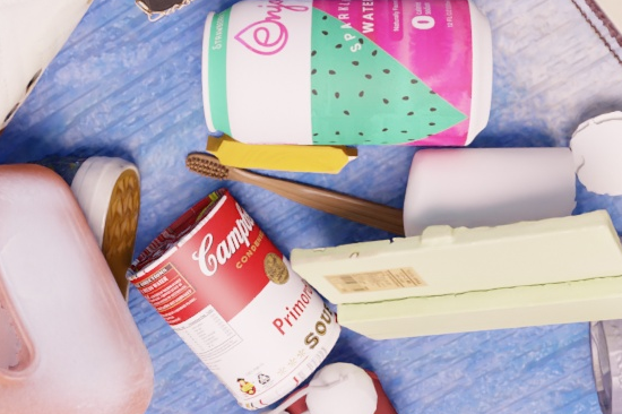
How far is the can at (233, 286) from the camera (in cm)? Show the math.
Edges: (169, 225), (305, 379)
Physical size across the line of sight ~ 13.3 cm
Apparent size = sqrt((305 - 169)**2 + (379 - 225)**2) = 205 px
Focal length ~ 1040 px
Distance = focal length * physical size / apparent size = 1040 * 13.3 / 205 = 67.5 cm
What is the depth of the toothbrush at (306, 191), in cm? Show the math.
Edges: (186, 157), (403, 223)
Physical size across the line of sight ~ 15.0 cm
Apparent size = sqrt((403 - 186)**2 + (223 - 157)**2) = 227 px
Distance = focal length * physical size / apparent size = 1040 * 15.0 / 227 = 68.7 cm
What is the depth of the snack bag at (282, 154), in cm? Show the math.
Edges: (206, 147), (354, 159)
Physical size across the line of sight ~ 9.7 cm
Apparent size = sqrt((354 - 206)**2 + (159 - 147)**2) = 148 px
Distance = focal length * physical size / apparent size = 1040 * 9.7 / 148 = 68.2 cm
